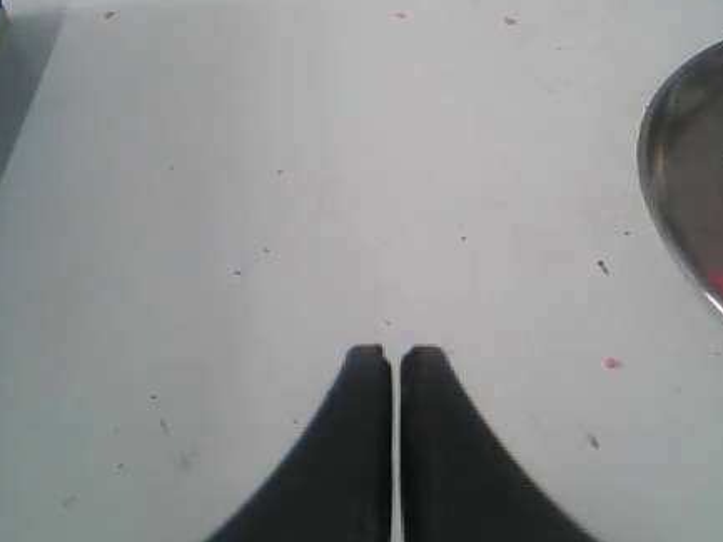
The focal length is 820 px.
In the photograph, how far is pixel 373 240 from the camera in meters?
0.336

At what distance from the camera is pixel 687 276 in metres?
0.311

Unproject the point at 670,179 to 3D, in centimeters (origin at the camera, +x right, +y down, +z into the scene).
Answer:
(12.9, -3.8, 34.0)

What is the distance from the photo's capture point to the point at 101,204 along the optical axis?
0.365 m

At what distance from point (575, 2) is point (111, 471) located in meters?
0.352

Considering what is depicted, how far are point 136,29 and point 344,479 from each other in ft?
1.454

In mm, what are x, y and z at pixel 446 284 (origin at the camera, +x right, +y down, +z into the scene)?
(33, 5, 316)

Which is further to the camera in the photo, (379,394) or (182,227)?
(182,227)

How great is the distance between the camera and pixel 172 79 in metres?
0.434

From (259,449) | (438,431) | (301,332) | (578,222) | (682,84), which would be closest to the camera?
(438,431)

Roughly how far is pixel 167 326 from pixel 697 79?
0.259 metres

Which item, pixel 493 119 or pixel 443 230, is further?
pixel 493 119

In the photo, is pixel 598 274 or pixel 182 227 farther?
pixel 182 227

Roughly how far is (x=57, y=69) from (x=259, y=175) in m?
0.160

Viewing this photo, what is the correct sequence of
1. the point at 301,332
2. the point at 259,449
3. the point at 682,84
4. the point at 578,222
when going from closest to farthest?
1. the point at 259,449
2. the point at 301,332
3. the point at 578,222
4. the point at 682,84

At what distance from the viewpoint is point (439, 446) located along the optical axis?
8.9 centimetres

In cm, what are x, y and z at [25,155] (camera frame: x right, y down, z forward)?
(-16.0, -5.5, 39.6)

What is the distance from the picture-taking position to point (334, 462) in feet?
0.283

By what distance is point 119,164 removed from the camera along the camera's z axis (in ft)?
1.261

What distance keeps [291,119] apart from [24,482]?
0.202 meters

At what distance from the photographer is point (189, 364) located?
0.982 ft

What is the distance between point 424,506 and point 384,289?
0.775ft

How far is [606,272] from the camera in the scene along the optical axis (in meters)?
0.314
